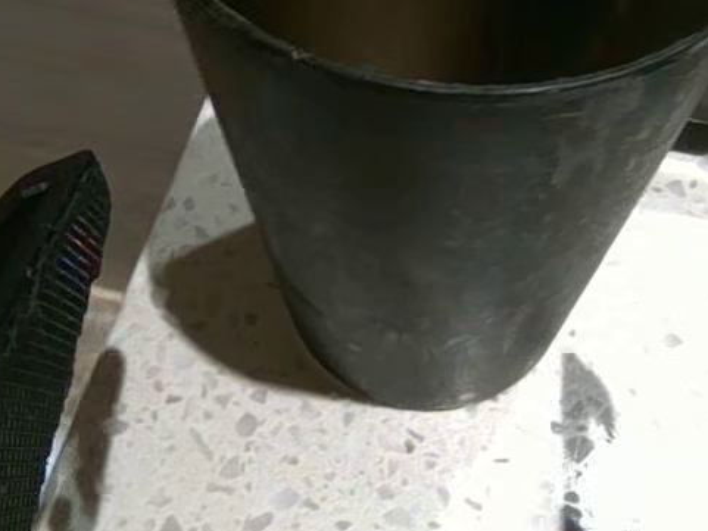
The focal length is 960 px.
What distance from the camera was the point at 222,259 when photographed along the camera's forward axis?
213 mm

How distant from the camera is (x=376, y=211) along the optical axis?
118 mm

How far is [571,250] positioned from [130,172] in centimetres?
29.8

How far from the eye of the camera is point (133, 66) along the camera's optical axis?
32.7cm

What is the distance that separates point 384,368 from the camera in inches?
6.80

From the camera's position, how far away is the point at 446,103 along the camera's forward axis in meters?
0.09

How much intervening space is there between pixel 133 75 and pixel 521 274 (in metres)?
0.23

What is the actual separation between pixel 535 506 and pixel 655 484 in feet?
0.08

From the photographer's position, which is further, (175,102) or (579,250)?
(175,102)

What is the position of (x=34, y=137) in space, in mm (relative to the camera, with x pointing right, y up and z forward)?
(-132, 54, 393)

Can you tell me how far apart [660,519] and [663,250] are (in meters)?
0.06

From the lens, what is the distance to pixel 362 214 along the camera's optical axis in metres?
0.12

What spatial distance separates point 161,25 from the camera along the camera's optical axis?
30.2cm

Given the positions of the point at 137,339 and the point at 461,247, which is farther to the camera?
the point at 137,339

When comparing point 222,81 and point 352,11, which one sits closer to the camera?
point 222,81

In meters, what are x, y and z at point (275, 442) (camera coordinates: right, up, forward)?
(-0.016, -0.035, 0.192)

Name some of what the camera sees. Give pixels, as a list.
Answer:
- black cup (465,31)

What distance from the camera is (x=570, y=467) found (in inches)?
7.40
